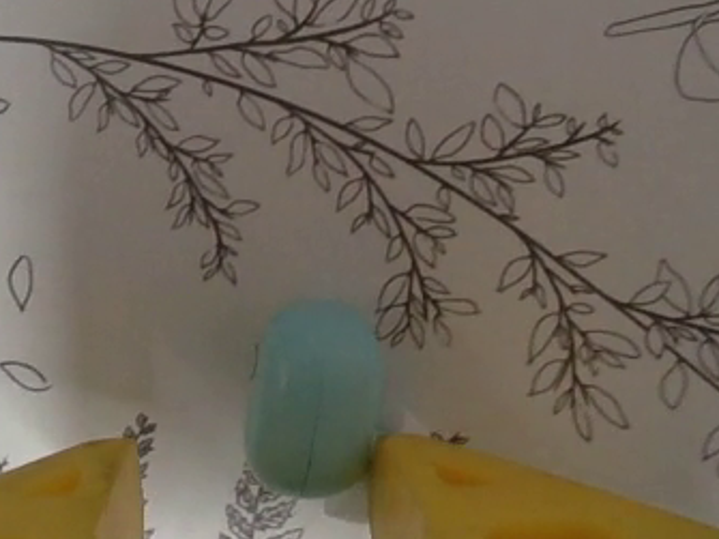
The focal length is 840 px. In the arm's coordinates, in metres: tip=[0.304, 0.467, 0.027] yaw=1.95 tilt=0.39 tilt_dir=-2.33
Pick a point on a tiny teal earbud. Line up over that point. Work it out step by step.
Tiny teal earbud: pixel (316, 404)
Where the gripper would land: (260, 472)
Error right in the picture ≈ 0.006 m
Error up in the picture ≈ 0.008 m
Picture right, in the arm's axes = (cos(yaw), sin(yaw)) = (cos(1.95), sin(1.95)) = (-0.370, 0.929)
Picture up, in the arm's axes = (-sin(yaw), cos(yaw)) = (-0.929, -0.370)
Move = error right × picture right + error up × picture up = 0.006 × (-0.370, 0.929) + 0.008 × (-0.929, -0.370) = (-0.010, 0.003) m
New position = tip + move = (0.304, 0.467) + (-0.010, 0.003) = (0.294, 0.470) m
Distance to move = √((-0.010)² + 0.003²) = 0.010 m
Lined up before the move (within 0.02 m)? 0.010 < 0.02, so yes
